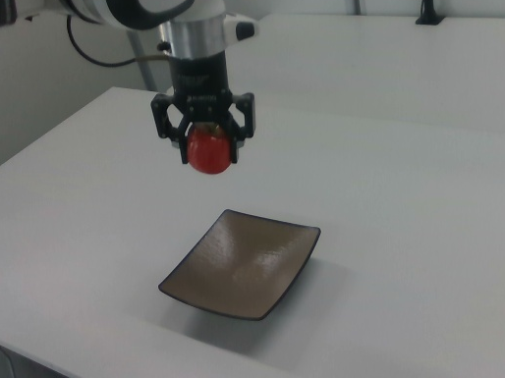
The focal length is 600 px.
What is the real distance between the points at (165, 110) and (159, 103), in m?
0.01
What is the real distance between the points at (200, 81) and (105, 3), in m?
0.17
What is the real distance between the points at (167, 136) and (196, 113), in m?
0.06
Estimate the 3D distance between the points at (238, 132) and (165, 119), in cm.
10.4
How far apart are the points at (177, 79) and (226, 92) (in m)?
0.07
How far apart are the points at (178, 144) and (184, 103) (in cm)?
7.0
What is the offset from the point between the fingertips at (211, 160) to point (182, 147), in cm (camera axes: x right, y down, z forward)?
-3.9, -1.9, -2.0
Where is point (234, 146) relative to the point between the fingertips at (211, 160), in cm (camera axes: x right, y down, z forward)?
3.6, -2.0, -2.6
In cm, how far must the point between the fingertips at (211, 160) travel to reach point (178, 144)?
5.4
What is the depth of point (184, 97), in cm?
81.9
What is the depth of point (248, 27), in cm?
80.1
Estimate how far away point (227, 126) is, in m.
0.83
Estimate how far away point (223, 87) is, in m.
0.81
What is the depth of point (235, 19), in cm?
78.2
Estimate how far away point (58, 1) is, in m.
0.70
